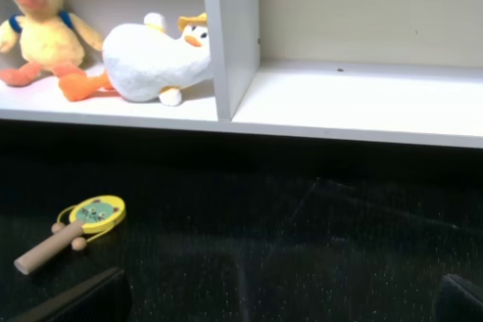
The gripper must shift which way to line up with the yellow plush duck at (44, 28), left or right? Left.
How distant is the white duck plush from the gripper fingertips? Around 27.8 cm.
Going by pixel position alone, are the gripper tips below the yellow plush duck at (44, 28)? Yes.
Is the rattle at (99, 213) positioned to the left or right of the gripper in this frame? Left.
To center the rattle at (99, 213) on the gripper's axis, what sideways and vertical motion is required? 18.7 cm left, 10.8 cm down.
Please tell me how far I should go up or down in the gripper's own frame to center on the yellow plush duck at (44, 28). 5.1 cm up.
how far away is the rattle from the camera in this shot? Around 31.8 cm.
